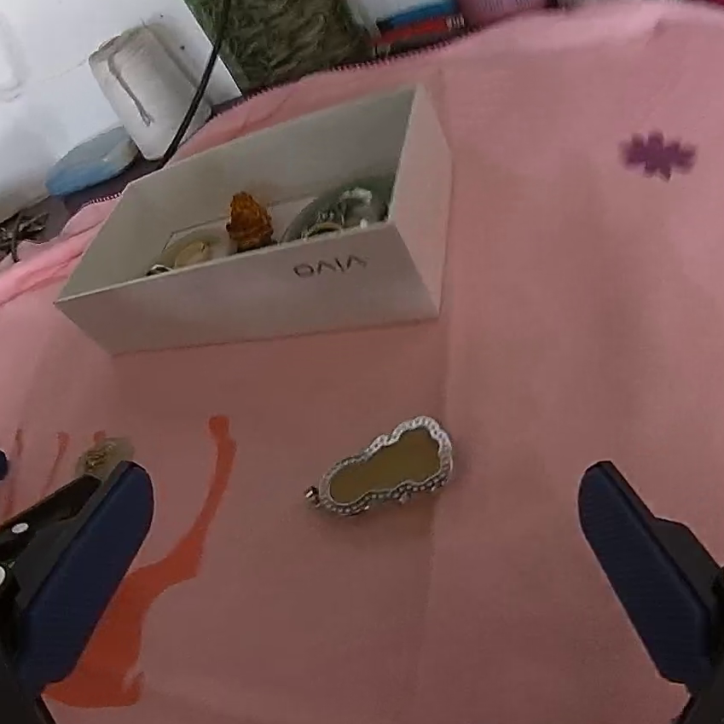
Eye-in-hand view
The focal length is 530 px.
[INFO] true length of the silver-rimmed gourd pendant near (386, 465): 4 cm
